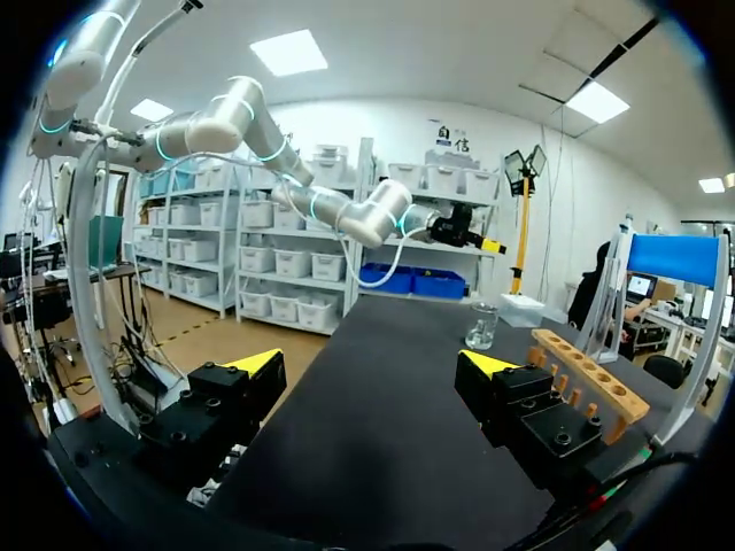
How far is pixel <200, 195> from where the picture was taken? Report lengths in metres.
Around 2.39 m.
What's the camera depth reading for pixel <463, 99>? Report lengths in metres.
Around 2.06 m.
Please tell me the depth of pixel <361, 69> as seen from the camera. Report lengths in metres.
Around 1.80 m.
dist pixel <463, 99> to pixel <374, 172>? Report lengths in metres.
Around 1.36 m.
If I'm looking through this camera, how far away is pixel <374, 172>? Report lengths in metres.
Around 2.29 m.
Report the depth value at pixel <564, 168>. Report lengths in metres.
Around 2.05 m.
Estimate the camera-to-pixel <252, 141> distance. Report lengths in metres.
Around 0.50 m.
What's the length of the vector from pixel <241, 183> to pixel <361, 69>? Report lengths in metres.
Around 1.70 m.
